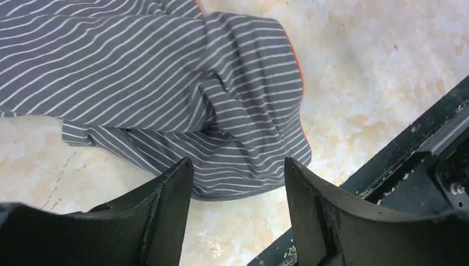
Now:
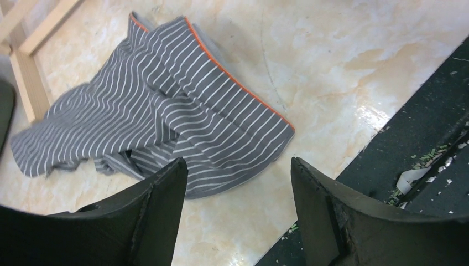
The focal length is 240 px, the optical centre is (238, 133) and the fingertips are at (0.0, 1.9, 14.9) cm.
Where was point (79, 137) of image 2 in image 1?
[63, 89]
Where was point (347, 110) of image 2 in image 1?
[340, 153]
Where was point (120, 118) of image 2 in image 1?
[135, 84]
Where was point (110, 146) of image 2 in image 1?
[120, 119]
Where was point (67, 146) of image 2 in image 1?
[31, 93]
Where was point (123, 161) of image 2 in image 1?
[124, 141]
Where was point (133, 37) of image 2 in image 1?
out of view
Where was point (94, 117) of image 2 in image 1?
[89, 65]
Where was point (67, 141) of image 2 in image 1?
[33, 85]
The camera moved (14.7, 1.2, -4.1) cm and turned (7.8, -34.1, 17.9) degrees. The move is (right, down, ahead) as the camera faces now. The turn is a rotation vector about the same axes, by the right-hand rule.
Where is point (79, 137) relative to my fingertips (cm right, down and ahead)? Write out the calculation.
In image 1: (63, 89)
Lens distortion: small
Corrected for the turn = (63, 89) rotated by (-7.8, 34.1, -17.9) degrees = (229, 153)
Shift in x = 229 - 79 = 150 px
Pixels from centre = 229 - 238 = -9 px
Depth = (focal length * move right - pixels from centre * move ahead) / shift = (240 * 14.7 - (-9) * (-4.1)) / 150 = (3528 - 36.9) / 150 = 3491.1 / 150 = 23.3 cm
Right of the camera: about -15.7 cm
Down from the camera: about 0.5 cm
Offset = (right, down, depth) - fingertips = (-15.7, 0.5, 23.3) - (0.0, 1.9, 14.9) = (-15.7, -1.4, 8.4) cm
Between the fingers? no
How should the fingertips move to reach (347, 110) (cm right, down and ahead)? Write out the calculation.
In image 1: (340, 153)
Lens distortion: small
Corrected for the turn = (340, 153) rotated by (-7.8, 34.1, -17.9) degrees = (621, 123)
Shift in x = 621 - 347 = 274 px
Pixels from centre = 621 - 238 = 383 px
Depth = (focal length * move right - pixels from centre * move ahead) / shift = (240 * 14.7 - 383 * (-4.1)) / 274 = (3528 - (-1570.3)) / 274 = 5098.3 / 274 = 18.6 cm
Right of the camera = (x - centre x) * depth / focal length = (347 - 238) * 18.6 / 240 = 8.4 cm
Down from the camera = (y - centre y) * depth / focal length = (110 - 133) * 18.6 / 240 = -1.8 cm
Offset = (right, down, depth) - fingertips = (8.4, -1.8, 18.6) - (0.0, 1.9, 14.9) = (8.4, -3.7, 3.7) cm
Between the fingers? no
